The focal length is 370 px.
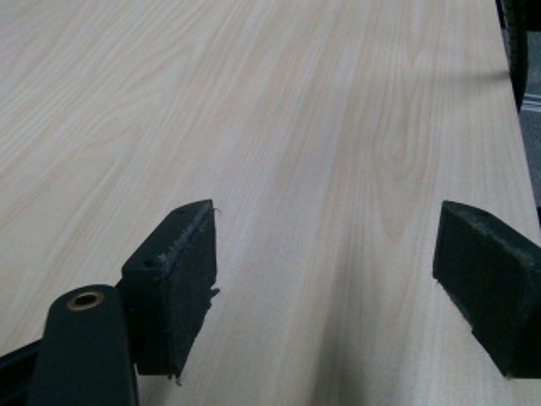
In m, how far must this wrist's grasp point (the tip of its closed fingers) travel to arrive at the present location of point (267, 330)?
0.06

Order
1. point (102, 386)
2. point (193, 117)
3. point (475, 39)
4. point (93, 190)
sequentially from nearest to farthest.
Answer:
1. point (102, 386)
2. point (93, 190)
3. point (193, 117)
4. point (475, 39)

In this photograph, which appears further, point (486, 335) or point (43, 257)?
point (43, 257)

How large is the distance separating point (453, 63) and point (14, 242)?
0.972ft

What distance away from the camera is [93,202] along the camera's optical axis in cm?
20.1

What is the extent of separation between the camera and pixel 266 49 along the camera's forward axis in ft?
0.93

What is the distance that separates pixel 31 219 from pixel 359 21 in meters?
0.28

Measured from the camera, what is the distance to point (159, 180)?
0.21 m

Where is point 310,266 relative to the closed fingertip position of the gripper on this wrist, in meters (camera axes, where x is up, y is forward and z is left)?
(-0.022, 0.056, -0.002)

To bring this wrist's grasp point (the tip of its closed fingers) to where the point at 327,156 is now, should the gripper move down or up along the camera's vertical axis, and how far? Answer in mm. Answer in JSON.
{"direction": "up", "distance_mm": 34}

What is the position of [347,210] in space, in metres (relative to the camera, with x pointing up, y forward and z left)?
(-0.004, 0.186, -0.040)

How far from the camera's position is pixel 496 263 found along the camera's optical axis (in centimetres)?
7.5

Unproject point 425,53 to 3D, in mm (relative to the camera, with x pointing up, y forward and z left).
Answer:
(113, 269, -117)

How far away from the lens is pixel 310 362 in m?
0.14

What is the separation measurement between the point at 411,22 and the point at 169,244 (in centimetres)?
30.3

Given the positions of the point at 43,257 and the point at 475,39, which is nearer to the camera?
the point at 43,257

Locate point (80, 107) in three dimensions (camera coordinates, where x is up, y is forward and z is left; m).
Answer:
(0.064, 0.252, 0.126)

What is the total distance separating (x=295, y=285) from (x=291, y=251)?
17 millimetres

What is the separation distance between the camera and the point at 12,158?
226 mm

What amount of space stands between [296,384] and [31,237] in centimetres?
14.8

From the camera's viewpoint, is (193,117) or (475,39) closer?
(193,117)

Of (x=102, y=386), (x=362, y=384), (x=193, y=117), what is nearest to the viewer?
(x=102, y=386)

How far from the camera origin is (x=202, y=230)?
0.301 feet

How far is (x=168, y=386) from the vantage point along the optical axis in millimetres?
143

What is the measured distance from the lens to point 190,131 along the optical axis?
0.758 ft

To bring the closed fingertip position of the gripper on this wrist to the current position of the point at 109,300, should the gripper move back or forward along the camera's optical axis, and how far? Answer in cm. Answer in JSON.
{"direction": "back", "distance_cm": 4.4}

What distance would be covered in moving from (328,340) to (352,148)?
112 mm
